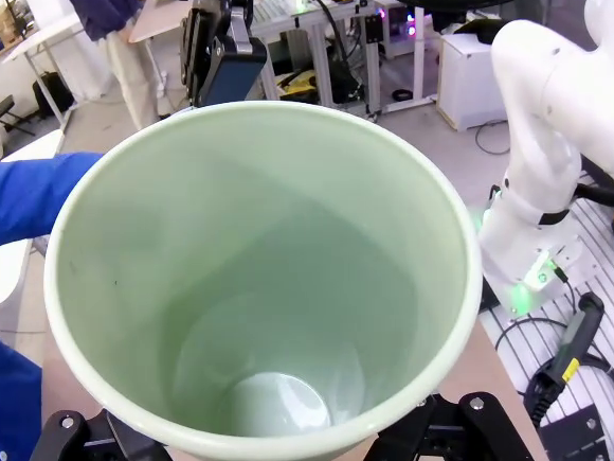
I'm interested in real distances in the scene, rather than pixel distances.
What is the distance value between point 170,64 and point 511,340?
3276 millimetres

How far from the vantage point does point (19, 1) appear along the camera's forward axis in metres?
2.183

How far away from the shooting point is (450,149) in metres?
1.907

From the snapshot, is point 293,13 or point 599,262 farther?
point 293,13

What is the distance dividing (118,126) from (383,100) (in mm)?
1868

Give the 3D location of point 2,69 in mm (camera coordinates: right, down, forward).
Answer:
(-2709, -1467, 2440)

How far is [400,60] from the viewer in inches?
98.89

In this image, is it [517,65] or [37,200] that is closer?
[37,200]

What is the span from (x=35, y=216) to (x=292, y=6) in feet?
5.287

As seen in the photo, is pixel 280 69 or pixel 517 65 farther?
pixel 280 69

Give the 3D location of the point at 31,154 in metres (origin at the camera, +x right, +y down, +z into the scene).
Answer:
(-0.790, -0.224, 0.890)

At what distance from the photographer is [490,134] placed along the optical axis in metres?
1.929

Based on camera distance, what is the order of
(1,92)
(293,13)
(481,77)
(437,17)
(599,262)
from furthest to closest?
(1,92) → (437,17) → (481,77) → (293,13) → (599,262)

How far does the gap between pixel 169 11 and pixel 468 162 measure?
1.777m

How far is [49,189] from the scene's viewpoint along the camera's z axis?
1.121 feet

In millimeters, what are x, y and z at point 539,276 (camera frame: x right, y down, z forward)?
(383, 73, 551)

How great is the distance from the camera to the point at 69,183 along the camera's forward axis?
1.162ft

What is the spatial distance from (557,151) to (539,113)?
0.201 ft

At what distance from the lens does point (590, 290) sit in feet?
1.842

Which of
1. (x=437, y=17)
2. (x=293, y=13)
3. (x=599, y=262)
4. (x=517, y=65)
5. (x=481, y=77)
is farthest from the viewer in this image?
(x=437, y=17)

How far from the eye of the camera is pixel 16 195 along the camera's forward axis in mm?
328

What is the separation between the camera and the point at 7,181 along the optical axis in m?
0.326

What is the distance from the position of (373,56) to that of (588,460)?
6.004 feet
